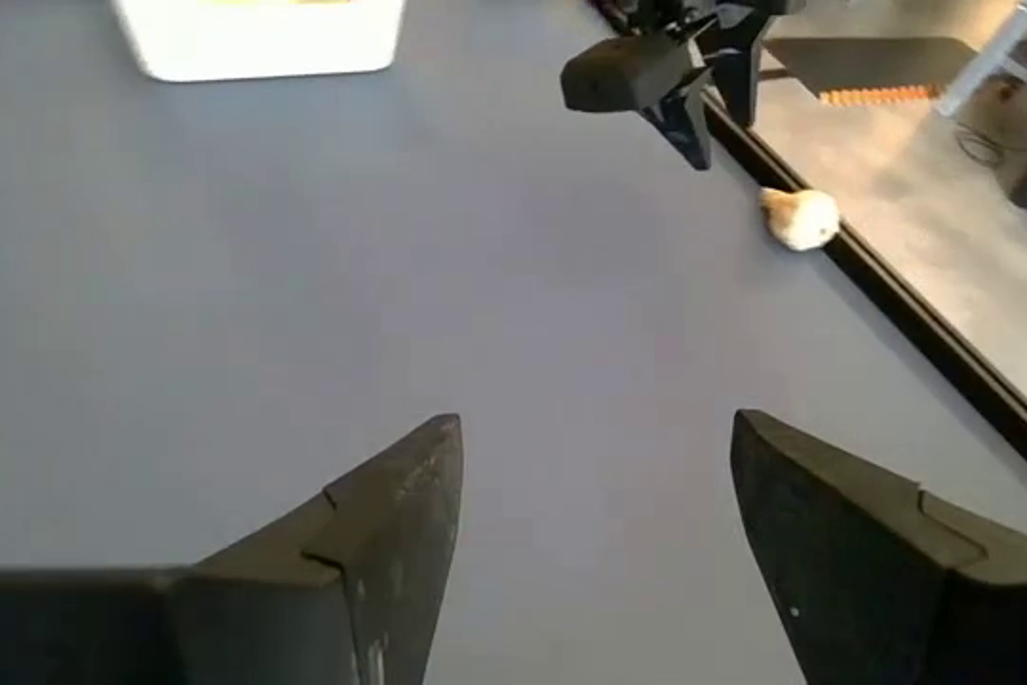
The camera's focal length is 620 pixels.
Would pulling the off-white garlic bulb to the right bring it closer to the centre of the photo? no
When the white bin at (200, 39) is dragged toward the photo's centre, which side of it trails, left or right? left
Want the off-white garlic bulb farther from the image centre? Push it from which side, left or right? left
